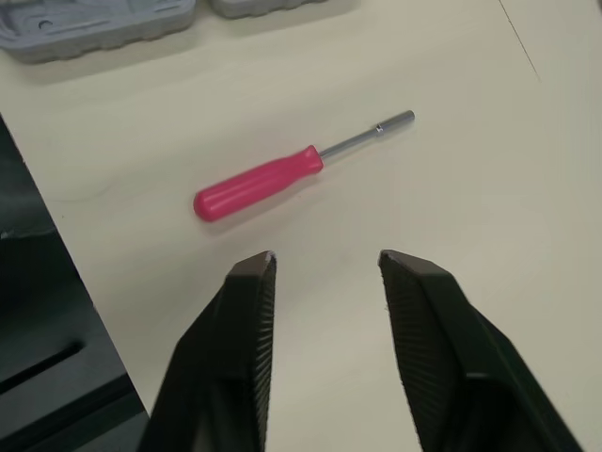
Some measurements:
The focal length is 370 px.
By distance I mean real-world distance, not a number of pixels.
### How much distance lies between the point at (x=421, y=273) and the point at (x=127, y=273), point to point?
Roughly 18.3 centimetres in a straight line.

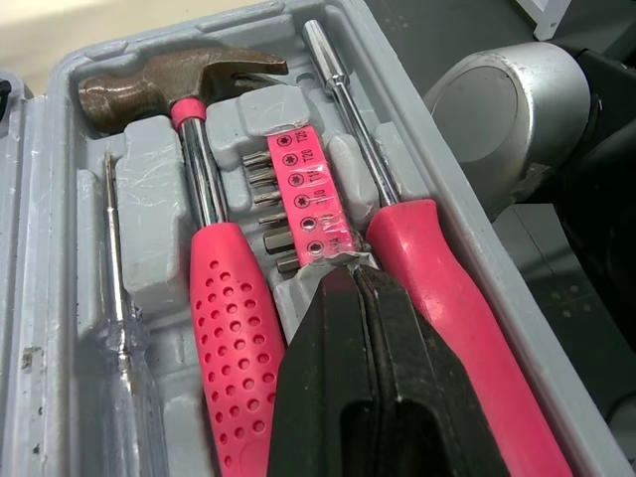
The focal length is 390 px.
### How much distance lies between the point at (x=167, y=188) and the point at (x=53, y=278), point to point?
Roughly 3.8 centimetres in a straight line.

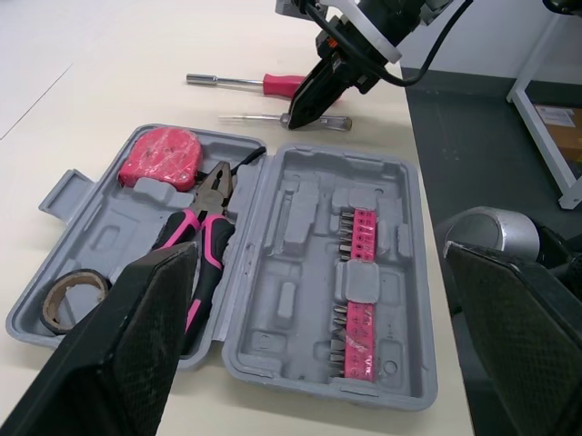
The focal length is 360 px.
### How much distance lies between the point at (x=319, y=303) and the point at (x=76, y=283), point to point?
Roughly 15.6 centimetres in a straight line.

